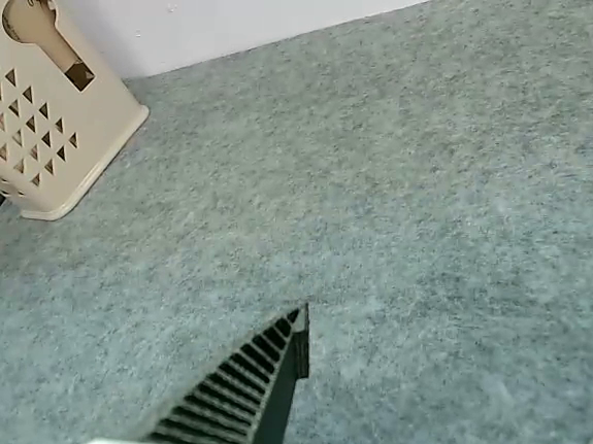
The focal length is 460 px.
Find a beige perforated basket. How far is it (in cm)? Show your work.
Pixel: (53, 104)
Opposite edges: (74, 26), (74, 206)
Size in pixels = 206 - 26 = 180 px
Physical size: about 14.5 cm
Depth = focal length * physical size / size in pixels = 460 * 14.5 / 180 = 37.1 cm
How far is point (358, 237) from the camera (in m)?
0.25
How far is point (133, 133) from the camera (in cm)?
42.7
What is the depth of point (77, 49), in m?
0.38
